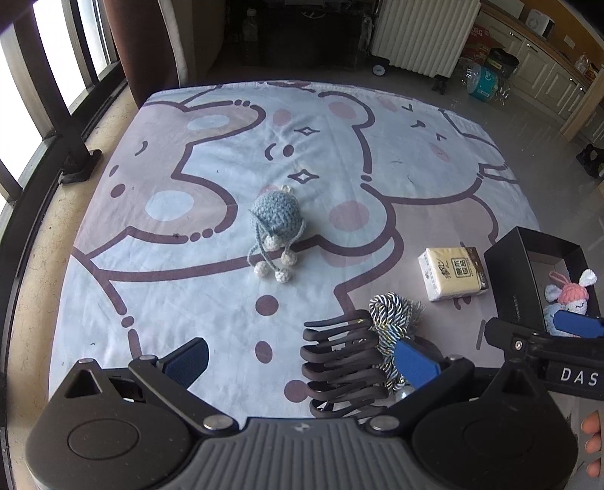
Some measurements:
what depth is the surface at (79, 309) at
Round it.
It's roughly 25 centimeters from the lens.
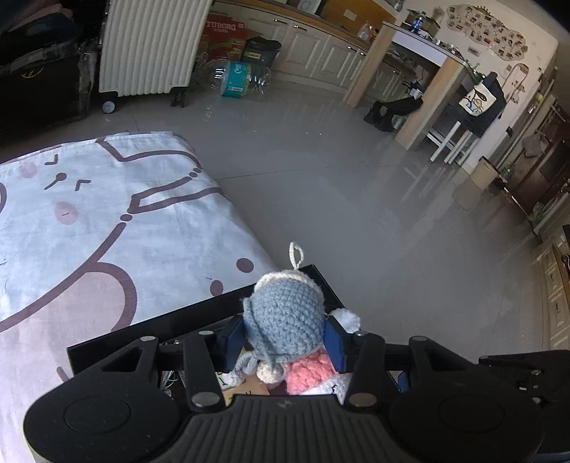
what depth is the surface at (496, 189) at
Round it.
It's roughly 217 centimeters from the lens.
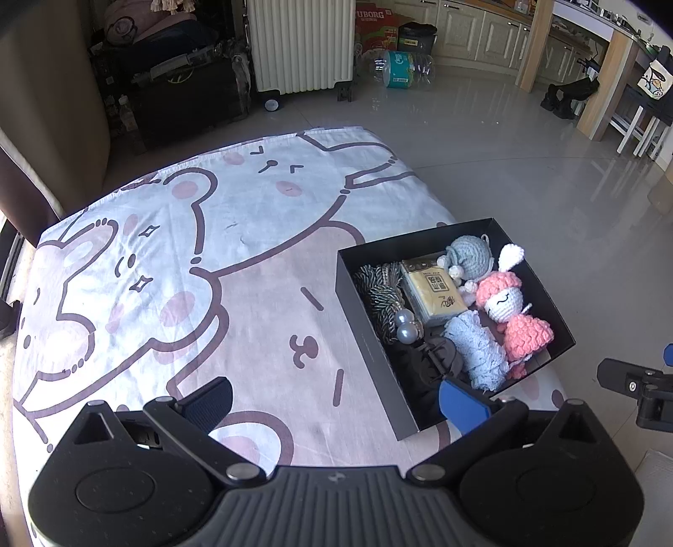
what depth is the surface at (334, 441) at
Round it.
It's roughly 27 centimeters from the lens.
